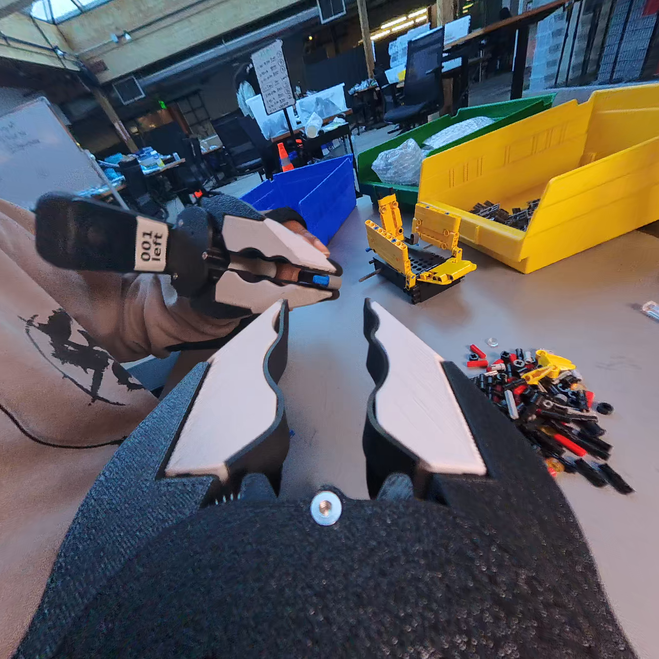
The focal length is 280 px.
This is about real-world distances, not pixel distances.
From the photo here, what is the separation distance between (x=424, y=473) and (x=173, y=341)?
1.233 feet

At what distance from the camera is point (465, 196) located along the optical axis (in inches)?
17.09

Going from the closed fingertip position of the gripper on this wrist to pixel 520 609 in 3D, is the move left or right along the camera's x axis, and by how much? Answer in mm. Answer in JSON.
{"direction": "right", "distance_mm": 28}

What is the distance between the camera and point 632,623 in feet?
0.394

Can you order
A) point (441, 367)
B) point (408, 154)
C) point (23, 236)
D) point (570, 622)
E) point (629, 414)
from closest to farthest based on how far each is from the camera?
point (570, 622) → point (441, 367) → point (629, 414) → point (23, 236) → point (408, 154)

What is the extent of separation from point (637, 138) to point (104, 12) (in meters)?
8.003

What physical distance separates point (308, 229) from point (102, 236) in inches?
12.23

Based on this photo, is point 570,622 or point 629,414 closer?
point 570,622

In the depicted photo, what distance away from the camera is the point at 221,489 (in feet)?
0.201

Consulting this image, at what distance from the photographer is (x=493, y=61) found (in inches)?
179.07

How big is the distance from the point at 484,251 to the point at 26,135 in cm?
344.0

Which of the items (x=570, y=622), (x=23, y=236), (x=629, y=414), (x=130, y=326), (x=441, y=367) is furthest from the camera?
(x=130, y=326)

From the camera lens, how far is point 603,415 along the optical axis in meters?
0.183

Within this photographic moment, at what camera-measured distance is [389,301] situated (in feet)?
1.119

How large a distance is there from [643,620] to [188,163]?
522.0 cm

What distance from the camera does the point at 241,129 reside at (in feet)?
10.597

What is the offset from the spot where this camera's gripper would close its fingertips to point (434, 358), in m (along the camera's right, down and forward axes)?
(0.036, 0.024, -0.058)

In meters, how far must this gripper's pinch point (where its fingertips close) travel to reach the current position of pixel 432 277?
0.183

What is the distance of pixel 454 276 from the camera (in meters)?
0.276

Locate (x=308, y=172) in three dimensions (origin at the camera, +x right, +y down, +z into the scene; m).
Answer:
(-0.049, -0.366, 0.646)

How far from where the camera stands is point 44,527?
17.1 centimetres

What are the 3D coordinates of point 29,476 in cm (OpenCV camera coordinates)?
(-19.4, 9.5, 17.9)

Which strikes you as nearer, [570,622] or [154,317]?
[570,622]

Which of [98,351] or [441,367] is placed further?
[98,351]

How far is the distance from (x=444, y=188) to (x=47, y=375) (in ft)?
1.674

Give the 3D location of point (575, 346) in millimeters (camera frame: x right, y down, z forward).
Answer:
(200, 14, 226)

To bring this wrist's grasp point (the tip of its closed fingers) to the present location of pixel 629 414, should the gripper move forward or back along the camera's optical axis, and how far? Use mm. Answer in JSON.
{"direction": "forward", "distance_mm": 26}
